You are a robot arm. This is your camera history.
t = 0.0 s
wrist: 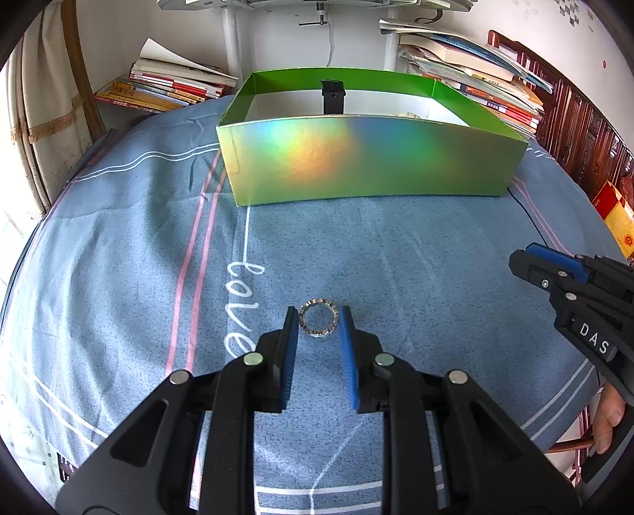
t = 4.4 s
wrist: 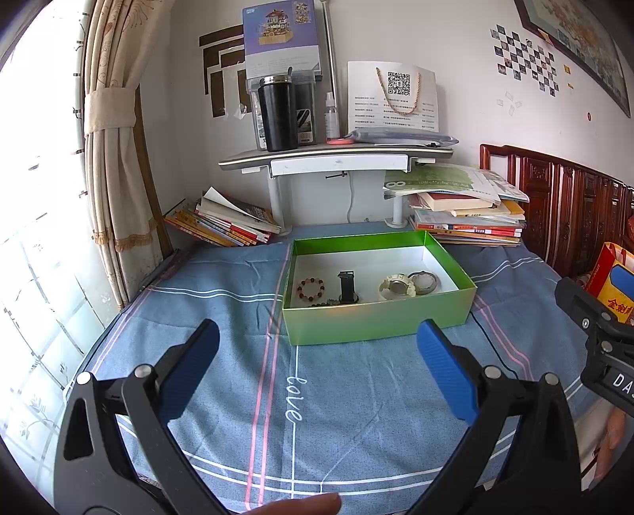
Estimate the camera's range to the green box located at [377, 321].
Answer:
about 312 millimetres
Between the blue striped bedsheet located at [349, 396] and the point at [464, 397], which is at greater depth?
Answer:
the blue striped bedsheet located at [349, 396]
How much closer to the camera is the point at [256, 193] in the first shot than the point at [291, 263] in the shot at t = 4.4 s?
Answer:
225 millimetres
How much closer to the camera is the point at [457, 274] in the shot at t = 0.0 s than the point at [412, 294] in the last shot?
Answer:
225 millimetres
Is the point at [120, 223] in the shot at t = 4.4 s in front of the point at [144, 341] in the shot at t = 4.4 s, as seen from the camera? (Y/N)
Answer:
N
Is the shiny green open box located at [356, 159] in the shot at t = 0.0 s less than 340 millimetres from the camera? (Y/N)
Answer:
Y
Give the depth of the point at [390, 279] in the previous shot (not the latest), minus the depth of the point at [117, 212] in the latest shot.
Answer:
-229 millimetres
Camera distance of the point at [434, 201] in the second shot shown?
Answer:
about 462 millimetres
